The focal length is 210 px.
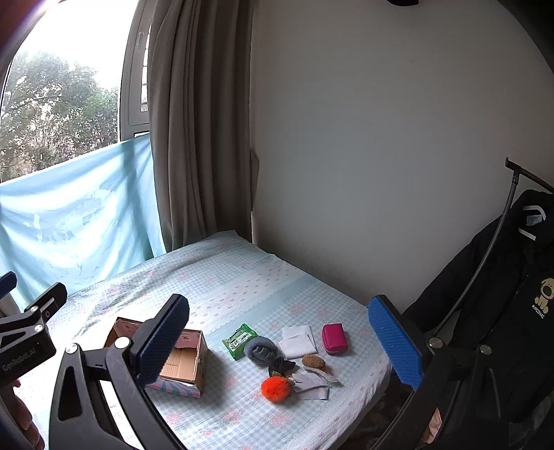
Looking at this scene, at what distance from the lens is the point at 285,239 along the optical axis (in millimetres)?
1194

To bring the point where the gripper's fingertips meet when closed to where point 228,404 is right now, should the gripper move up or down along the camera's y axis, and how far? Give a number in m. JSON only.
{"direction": "down", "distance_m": 0.426}

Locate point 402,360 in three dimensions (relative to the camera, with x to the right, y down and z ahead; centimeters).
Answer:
(5.7, 5.7, 7.3)

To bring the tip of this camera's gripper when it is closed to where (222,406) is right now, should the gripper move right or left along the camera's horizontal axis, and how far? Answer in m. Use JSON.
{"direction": "left", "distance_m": 0.151}

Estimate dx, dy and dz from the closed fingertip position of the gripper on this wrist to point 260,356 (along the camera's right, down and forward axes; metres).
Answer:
(-0.049, 0.313, 0.421)

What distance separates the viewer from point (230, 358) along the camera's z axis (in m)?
0.580

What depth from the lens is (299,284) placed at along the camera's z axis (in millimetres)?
907

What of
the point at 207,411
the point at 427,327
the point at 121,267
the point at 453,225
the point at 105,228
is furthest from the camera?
the point at 121,267

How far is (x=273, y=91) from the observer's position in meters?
0.909

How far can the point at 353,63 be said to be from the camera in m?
0.595

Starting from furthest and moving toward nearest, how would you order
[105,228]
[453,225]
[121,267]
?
[121,267] → [105,228] → [453,225]

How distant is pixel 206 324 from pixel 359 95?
3.404 feet

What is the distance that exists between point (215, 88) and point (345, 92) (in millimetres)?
678

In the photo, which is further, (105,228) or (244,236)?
(244,236)

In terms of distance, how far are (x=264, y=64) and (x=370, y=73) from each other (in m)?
0.611

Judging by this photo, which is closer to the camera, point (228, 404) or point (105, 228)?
point (228, 404)

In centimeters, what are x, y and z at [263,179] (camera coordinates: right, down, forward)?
(-7.8, -32.0, 117.4)

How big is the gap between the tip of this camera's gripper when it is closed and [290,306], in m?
0.704

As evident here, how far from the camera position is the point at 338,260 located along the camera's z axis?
985 millimetres

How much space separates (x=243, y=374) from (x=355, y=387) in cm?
33.8

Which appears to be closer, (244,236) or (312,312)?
(312,312)

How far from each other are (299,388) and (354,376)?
6.89 inches

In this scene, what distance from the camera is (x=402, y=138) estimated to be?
0.604 meters

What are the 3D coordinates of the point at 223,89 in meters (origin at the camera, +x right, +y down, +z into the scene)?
(-0.288, -0.788, 0.919)

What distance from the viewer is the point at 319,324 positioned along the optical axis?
71.4 cm

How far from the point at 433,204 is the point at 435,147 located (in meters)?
0.204

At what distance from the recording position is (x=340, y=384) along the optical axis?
19.57 inches
